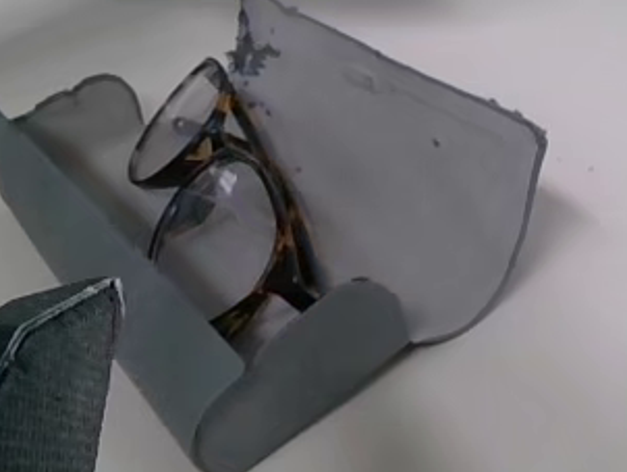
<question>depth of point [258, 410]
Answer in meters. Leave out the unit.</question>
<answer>0.17</answer>
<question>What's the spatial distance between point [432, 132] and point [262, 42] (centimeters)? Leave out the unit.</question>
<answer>10</answer>
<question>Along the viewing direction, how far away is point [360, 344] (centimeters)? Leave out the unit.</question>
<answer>19</answer>
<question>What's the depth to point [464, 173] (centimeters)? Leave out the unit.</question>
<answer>21</answer>
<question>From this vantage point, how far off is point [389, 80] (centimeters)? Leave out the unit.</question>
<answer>24</answer>
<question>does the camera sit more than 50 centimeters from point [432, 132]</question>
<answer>No</answer>
